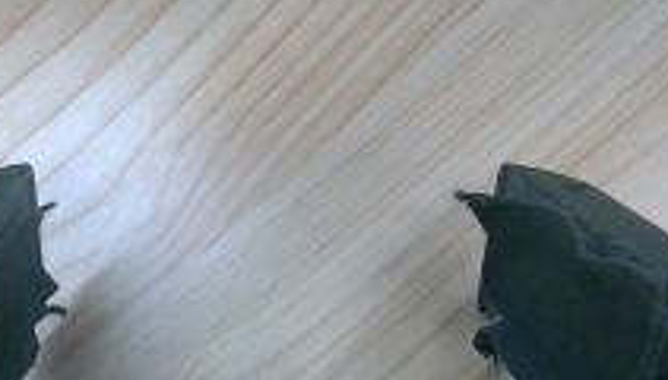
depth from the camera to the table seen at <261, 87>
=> The table seen at <261, 87> sits about 12.7 cm away.
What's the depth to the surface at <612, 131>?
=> Around 12.9 cm.
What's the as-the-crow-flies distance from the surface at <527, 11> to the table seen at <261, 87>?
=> Somewhere around 5.3 cm.
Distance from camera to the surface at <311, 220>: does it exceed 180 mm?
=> No
